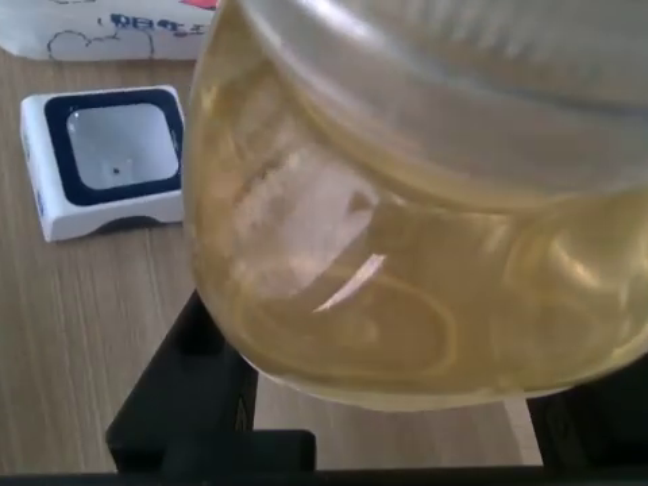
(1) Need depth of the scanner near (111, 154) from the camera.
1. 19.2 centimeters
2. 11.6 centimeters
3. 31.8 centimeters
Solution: 3
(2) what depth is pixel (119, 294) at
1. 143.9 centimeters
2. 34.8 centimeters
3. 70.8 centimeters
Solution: 2
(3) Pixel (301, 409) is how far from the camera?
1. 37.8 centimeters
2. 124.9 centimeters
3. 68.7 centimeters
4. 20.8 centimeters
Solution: 1
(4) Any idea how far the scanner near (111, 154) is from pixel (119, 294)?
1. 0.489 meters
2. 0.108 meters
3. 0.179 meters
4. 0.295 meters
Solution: 2
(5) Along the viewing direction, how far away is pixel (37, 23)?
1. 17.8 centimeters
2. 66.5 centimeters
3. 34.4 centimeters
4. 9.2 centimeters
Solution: 3
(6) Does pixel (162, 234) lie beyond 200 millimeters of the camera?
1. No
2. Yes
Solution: 2
